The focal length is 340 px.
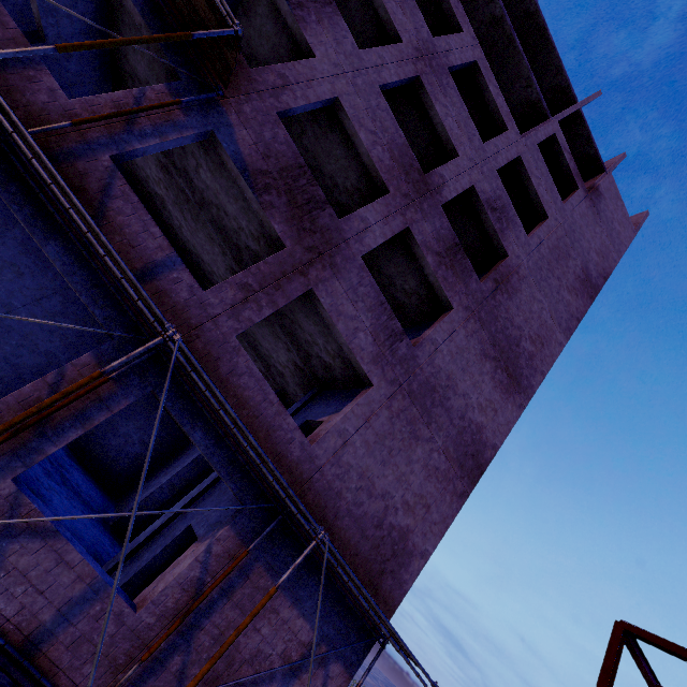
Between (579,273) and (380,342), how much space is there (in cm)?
1211

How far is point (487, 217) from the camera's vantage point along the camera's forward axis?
41.1 feet

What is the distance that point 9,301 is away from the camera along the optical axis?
1137 centimetres

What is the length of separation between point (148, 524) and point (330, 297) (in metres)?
11.0

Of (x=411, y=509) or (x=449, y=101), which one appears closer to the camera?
(x=411, y=509)

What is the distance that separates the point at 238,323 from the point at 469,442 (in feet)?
24.8

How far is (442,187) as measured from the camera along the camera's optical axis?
446 inches

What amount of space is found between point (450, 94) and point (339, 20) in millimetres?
4591

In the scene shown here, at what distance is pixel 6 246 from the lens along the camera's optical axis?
1153 centimetres

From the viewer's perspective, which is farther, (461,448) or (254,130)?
(461,448)

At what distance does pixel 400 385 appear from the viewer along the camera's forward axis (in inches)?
364

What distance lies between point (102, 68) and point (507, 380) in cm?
1564

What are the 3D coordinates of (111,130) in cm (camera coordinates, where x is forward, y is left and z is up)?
(644, 436, 399)

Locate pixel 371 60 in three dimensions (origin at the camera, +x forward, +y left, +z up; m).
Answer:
(10.40, -0.86, 8.56)

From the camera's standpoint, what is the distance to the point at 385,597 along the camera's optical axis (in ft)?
26.6

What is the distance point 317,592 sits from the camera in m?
7.28

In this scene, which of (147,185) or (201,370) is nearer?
(201,370)

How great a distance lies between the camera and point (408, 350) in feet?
31.3

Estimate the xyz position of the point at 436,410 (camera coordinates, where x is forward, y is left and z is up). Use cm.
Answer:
(980, -265, -191)

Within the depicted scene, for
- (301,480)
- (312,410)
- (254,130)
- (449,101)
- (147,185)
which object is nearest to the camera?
(301,480)

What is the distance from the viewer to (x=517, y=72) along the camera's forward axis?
645 inches

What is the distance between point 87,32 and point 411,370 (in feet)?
39.8

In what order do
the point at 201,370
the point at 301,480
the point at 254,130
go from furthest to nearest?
the point at 254,130 > the point at 301,480 > the point at 201,370
